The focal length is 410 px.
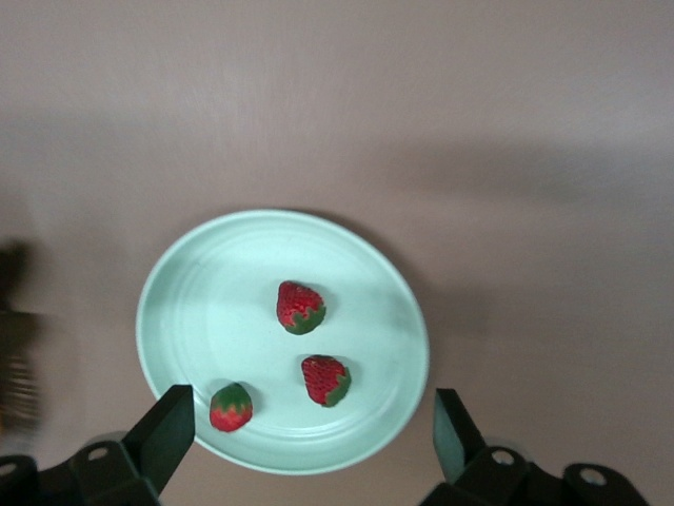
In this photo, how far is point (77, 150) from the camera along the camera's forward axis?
274 millimetres

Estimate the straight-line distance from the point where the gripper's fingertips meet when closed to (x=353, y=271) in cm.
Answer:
12.2

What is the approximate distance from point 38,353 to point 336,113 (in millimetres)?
301

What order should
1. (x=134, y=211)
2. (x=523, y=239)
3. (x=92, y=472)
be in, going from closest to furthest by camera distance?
(x=92, y=472) → (x=523, y=239) → (x=134, y=211)

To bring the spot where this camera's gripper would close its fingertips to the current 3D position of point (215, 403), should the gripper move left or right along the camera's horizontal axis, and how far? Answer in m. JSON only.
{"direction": "left", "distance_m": 0.079}

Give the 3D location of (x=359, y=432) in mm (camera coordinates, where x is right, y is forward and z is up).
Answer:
(14, 299, -129)

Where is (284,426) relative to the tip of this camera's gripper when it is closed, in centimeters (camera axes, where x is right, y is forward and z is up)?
(-3.2, 14.9, -6.8)

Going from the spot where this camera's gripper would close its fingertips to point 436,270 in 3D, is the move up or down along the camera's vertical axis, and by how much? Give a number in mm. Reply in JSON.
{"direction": "up", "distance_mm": 54}

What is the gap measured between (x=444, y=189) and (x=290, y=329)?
13.3 centimetres

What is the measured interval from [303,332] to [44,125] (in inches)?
8.73

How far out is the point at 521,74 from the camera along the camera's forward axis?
23.5 cm

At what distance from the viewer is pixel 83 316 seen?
31.1 cm

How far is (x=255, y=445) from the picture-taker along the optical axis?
31.1cm

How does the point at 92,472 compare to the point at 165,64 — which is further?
the point at 165,64

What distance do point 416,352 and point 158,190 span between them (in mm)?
205

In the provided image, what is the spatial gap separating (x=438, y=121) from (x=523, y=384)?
7.56 inches

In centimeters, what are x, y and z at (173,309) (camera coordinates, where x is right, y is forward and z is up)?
(-11.8, 28.8, -3.7)

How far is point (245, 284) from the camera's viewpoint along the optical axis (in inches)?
11.25

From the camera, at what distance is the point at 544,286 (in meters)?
0.269

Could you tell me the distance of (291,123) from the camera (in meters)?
0.256

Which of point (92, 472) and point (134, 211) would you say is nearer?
point (92, 472)

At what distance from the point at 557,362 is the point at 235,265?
23.4 centimetres

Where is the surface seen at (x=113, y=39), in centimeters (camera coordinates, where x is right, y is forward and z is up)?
(-14.1, 25.1, 13.5)

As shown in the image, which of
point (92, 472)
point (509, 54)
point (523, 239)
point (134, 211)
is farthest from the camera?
point (134, 211)

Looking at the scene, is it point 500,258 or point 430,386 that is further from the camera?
point 430,386

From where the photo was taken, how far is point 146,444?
0.376ft

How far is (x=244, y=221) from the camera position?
0.855 ft
